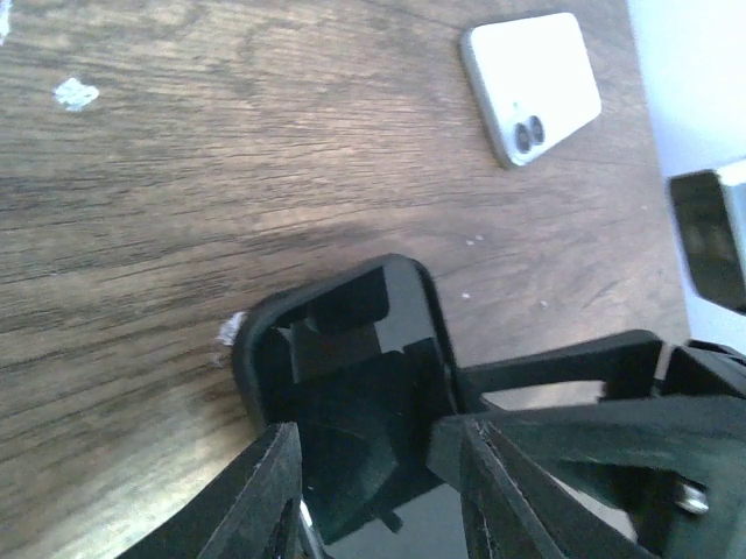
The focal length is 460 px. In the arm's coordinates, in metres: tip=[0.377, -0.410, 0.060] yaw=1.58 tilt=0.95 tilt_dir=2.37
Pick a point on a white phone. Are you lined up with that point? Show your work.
White phone: pixel (535, 85)
Spot straight below the gripper: (296, 435)
Gap right in the image: about 0.152 m
Gap up in the image: about 0.170 m
Image right, in the arm's axes = (cos(yaw), sin(yaw)) = (cos(1.58), sin(1.58)) = (-0.009, 1.000)
Image up, in the arm's axes = (-sin(yaw), cos(yaw)) = (-1.000, -0.009)
Move = gap right * image right + gap up * image up = 0.152 * (-0.009, 1.000) + 0.170 * (-1.000, -0.009) = (-0.171, 0.150) m
Goal = tip + move = (0.377, -0.410) + (-0.171, 0.150) = (0.206, -0.260) m
Distance to move = sqrt((-0.171)^2 + 0.150^2) = 0.227 m
Lined up (within 0.02 m)? 0.227 >= 0.02, so no
